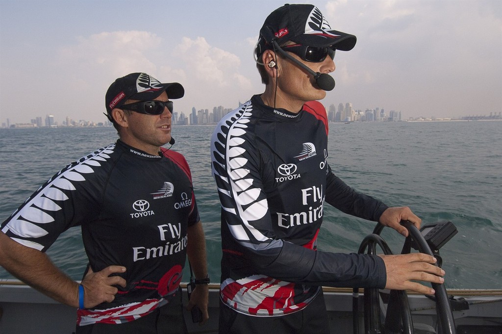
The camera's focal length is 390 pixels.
what is distance of the black cap at column 302, row 29 to the camera
No need to be exact.
110 cm
Depth of the sunglasses with dark lens at column 311, row 52 from the viewer? No need to be exact.
111 cm
Estimate the camera's range to the black and white jersey at column 281, row 210. No need to be exact.
117 cm
From the camera's viewpoint, is the surface at column 139, row 192 closer in than the surface at column 280, row 164?
No
What's the range from the camera to the headset microphone at column 317, row 76? No need to be exact.
113 cm
Find the depth of the surface at column 78, row 204. No need to be exact.
129 cm
